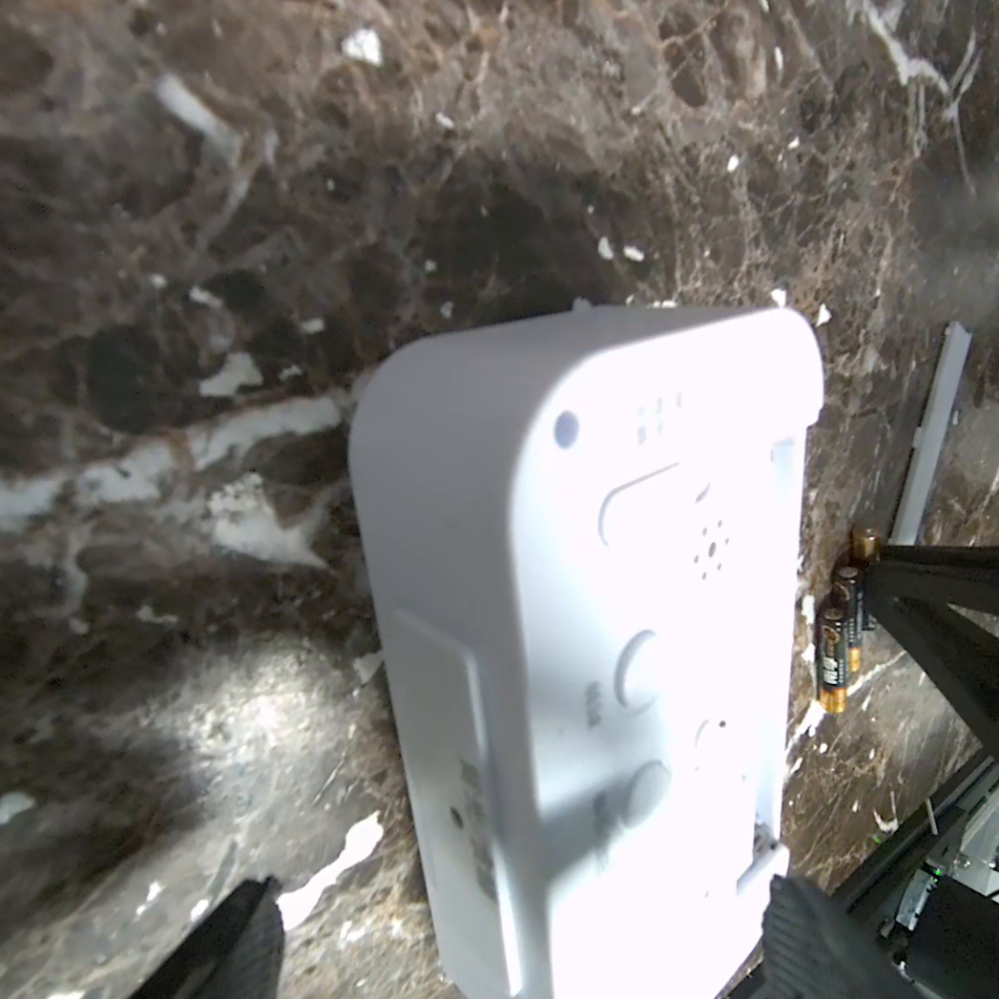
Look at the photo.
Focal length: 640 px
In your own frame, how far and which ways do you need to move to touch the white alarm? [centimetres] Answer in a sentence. Seen from the gripper's frame, the fingertips reach the white alarm by moving 0.8 centimeters to the right, 6.1 centimeters up and 1.2 centimeters forward.
